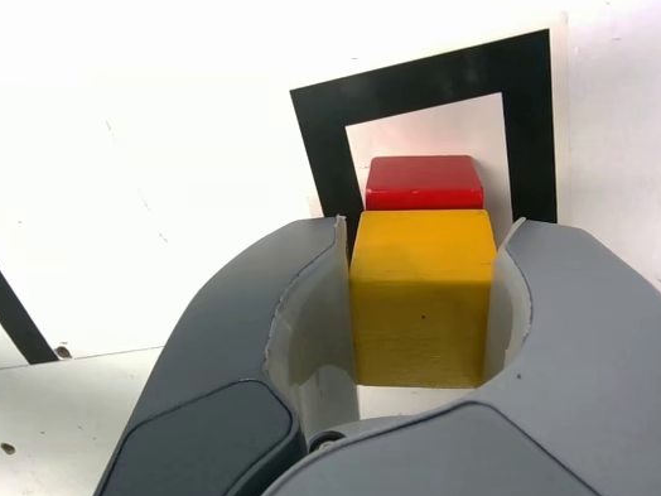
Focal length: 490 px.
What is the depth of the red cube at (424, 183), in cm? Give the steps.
True size ≈ 3.9 cm
Endpoints: (367, 183), (482, 183)
Apparent size = 482 - 367 = 115 px
Distance from the camera = focal length · true size / apparent size = 490 · 3.9 / 115 = 16.6 cm
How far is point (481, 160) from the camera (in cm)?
20.0
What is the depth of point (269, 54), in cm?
18.7
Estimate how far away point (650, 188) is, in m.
0.20
